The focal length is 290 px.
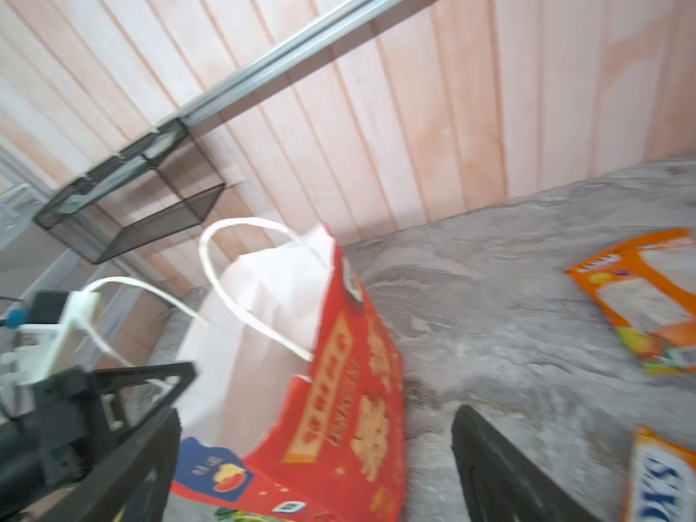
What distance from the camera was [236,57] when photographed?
17.01 inches

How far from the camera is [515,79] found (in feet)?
1.46

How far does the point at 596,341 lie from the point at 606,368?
31mm

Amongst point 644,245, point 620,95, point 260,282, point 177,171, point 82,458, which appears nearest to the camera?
point 82,458

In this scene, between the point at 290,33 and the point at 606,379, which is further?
the point at 290,33

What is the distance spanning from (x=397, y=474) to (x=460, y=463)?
275 mm

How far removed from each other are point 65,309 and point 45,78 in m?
0.51

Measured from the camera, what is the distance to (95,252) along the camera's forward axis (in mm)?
570

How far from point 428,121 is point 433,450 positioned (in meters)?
0.44

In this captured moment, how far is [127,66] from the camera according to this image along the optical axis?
440 mm

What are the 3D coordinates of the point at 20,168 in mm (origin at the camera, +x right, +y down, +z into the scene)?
(-725, -193, 559)

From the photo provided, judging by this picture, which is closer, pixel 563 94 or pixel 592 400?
pixel 592 400

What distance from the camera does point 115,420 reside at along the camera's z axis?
20.9 centimetres

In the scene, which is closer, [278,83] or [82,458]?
[82,458]

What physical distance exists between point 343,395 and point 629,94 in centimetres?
55.0

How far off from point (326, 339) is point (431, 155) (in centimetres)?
41.5

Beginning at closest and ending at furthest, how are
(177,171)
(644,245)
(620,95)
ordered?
(644,245) < (620,95) < (177,171)

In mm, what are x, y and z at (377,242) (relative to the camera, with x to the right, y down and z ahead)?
(57, -39, 639)

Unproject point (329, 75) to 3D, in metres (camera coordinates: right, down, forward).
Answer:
(-0.032, -0.270, 0.447)

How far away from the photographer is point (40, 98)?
0.47 m

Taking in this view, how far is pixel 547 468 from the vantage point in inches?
12.88

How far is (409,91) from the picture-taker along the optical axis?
1.508 feet

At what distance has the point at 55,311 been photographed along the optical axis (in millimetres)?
217
